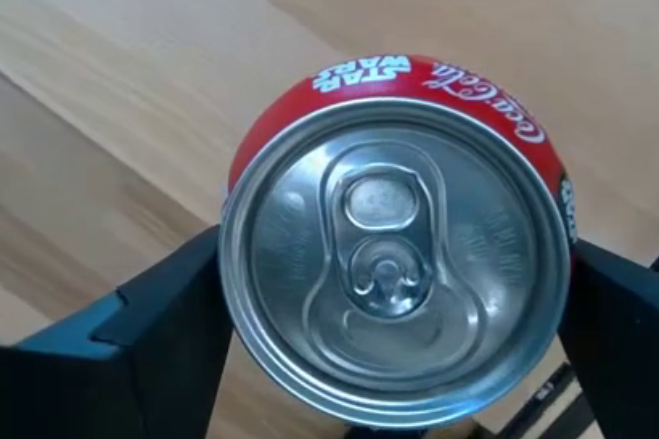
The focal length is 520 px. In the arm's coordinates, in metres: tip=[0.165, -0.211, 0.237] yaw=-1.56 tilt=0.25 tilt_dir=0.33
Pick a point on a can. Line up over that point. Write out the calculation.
Can: at (399, 233)
Going straight down, the gripper lands at: (404, 250)
Offset right in the picture ≈ -0.002 m
Offset up in the picture ≈ 0.010 m
Picture right, in the arm's axes = (cos(yaw), sin(yaw)) = (cos(-1.56), sin(-1.56)) = (0.011, -1.000)
Picture up, in the arm's axes = (-sin(yaw), cos(yaw)) = (1.000, 0.011)
Move = offset right × picture right + offset up × picture up = -0.002 × (0.011, -1.000) + 0.010 × (1.000, 0.011) = (0.010, 0.002) m
Target = tip + move = (0.165, -0.211) + (0.010, 0.002) = (0.175, -0.209) m
Length of the move = √(0.010² + 0.002²) = 0.010 m
Already lined up (within 0.02 m)? 0.010 < 0.02, so yes
